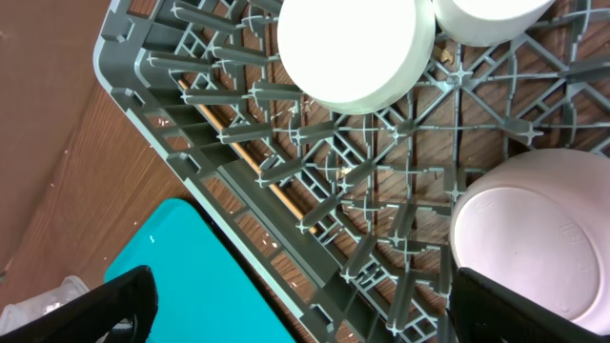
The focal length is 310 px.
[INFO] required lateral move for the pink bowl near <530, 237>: right
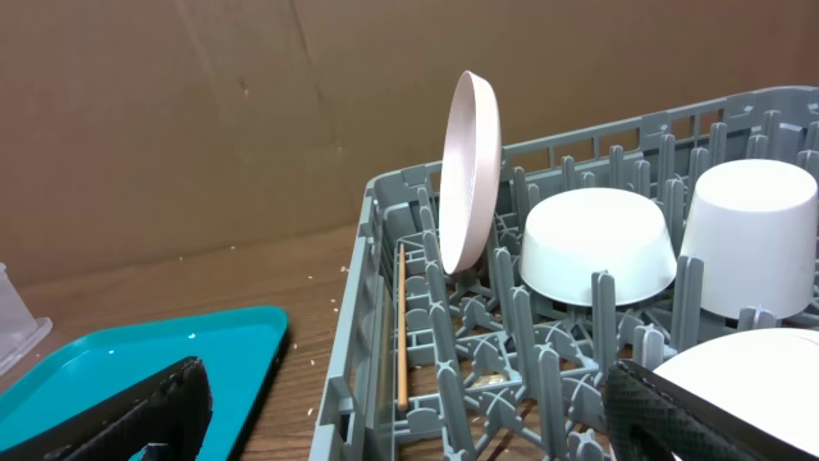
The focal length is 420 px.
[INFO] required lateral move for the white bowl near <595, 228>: right
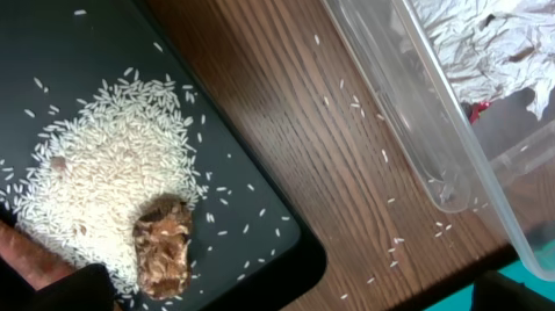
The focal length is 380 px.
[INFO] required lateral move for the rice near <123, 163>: left
